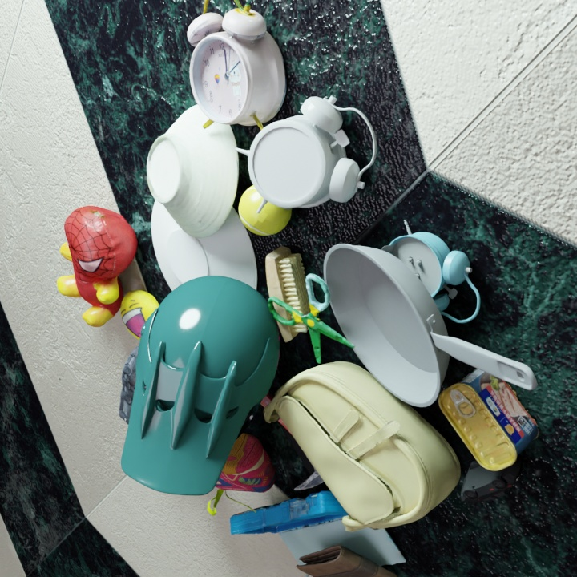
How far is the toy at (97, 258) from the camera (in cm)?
119.6
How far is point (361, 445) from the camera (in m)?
0.858
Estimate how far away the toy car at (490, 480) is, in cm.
82.2
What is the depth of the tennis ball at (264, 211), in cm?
90.6
